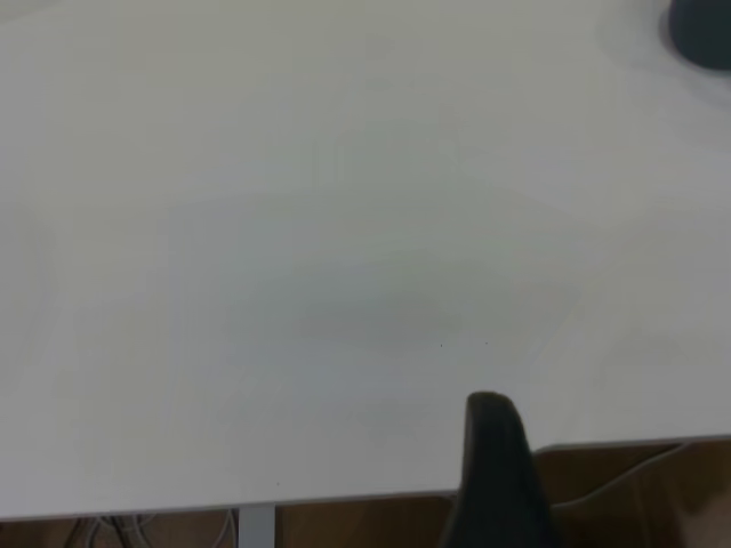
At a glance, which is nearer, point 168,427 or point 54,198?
point 168,427

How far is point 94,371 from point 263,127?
23.1 centimetres

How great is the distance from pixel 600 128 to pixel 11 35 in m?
0.517

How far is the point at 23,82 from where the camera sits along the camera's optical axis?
604mm

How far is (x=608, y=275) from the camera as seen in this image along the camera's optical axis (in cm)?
49.9

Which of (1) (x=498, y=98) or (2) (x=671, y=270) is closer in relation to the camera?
(2) (x=671, y=270)

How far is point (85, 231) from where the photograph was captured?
1.756 feet

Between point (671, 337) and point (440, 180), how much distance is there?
200 mm

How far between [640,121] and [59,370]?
1.548 feet

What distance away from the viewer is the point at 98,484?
451 mm

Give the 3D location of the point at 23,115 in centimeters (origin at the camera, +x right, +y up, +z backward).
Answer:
(-29.1, 13.9, -58.8)

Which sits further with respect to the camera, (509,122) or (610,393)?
(509,122)

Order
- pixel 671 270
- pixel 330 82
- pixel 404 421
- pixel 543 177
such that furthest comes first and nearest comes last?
1. pixel 330 82
2. pixel 543 177
3. pixel 671 270
4. pixel 404 421

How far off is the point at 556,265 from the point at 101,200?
13.76 inches

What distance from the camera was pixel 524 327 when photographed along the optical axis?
48.4 cm

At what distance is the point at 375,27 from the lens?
2.019ft

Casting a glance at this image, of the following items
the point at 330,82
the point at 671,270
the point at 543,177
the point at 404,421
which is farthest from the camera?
the point at 330,82

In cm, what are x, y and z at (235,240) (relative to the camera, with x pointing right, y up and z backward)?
(-10.3, 3.2, -52.6)

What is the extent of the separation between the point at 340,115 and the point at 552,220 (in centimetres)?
19.1

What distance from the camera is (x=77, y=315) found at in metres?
0.504

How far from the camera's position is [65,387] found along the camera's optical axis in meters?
0.481

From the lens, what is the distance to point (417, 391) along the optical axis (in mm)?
467

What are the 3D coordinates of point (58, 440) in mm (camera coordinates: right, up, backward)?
(-207, -104, -465)
